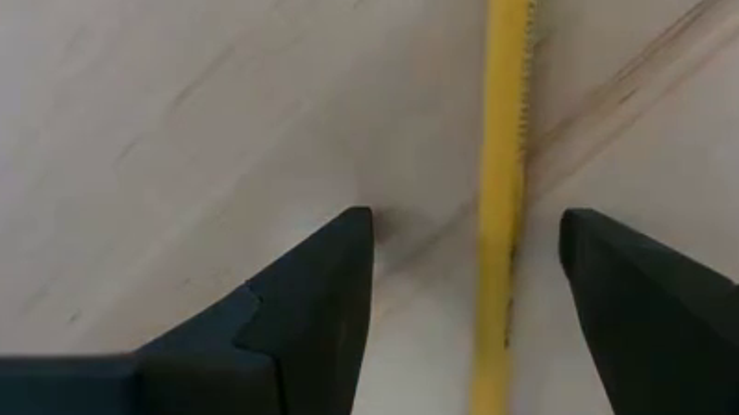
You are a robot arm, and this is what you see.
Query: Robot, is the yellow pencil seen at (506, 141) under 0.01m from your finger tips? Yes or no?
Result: No
